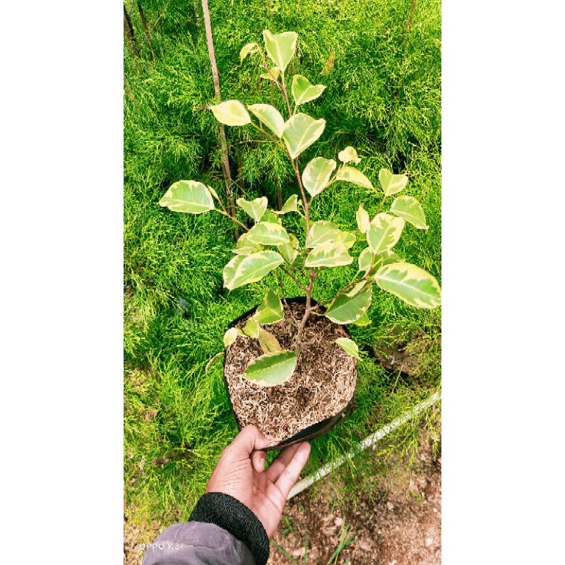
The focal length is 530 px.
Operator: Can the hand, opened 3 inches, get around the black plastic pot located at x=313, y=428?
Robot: no
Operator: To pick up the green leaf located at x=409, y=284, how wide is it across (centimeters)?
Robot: 3.3 centimeters
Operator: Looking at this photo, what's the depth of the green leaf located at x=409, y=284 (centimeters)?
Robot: 49.5 centimeters
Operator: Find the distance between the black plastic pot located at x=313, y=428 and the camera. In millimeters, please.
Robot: 645 millimeters
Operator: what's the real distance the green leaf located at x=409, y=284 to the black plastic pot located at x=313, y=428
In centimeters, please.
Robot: 24.4 centimeters
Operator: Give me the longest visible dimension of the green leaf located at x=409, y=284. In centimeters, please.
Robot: 6.4 centimeters
